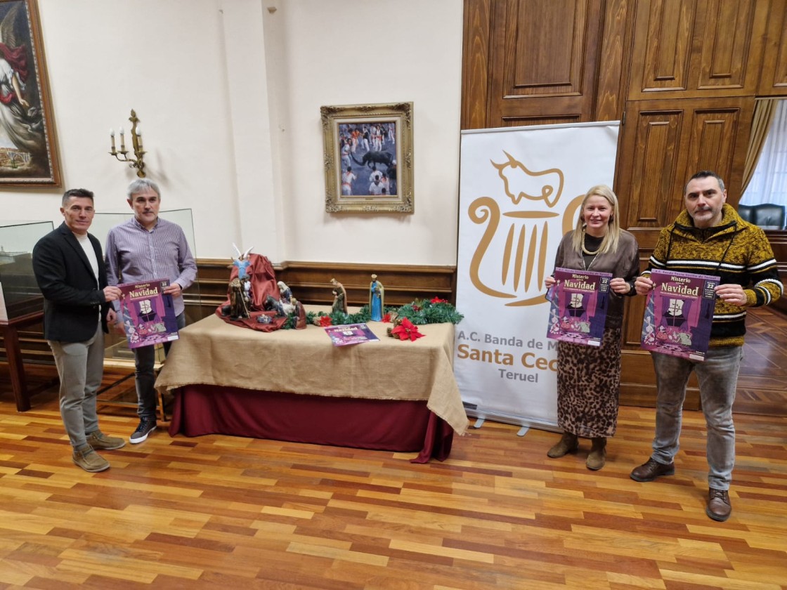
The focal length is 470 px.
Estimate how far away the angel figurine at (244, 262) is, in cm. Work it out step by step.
Opposite edges: (250, 247), (244, 279)
Actual size ≈ 20.8 cm
Size in pixels = √((250 − 244)² + (279 − 247)²) = 33 px
Distance = focal length × actual size / size in pixels = 470 × 20.8 / 33 = 296.2 cm
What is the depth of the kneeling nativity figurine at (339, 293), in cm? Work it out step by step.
Opposite edges: (333, 278), (334, 312)
Actual size ≈ 23.1 cm
Size in pixels = √((334 − 333)² + (312 − 278)²) = 34 px
Distance = focal length × actual size / size in pixels = 470 × 23.1 / 34 = 319.3 cm
